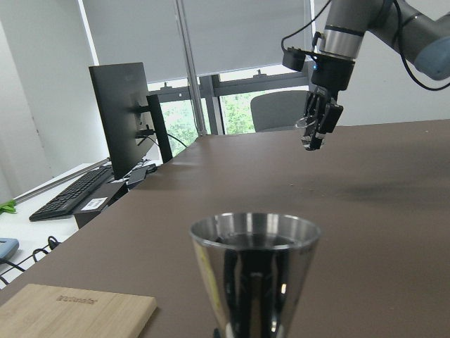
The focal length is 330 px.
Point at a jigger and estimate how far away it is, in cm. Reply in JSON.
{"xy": [254, 256], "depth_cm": 13.0}
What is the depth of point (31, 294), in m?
0.51
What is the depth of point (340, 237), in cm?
56.7
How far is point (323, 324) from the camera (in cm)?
39.7
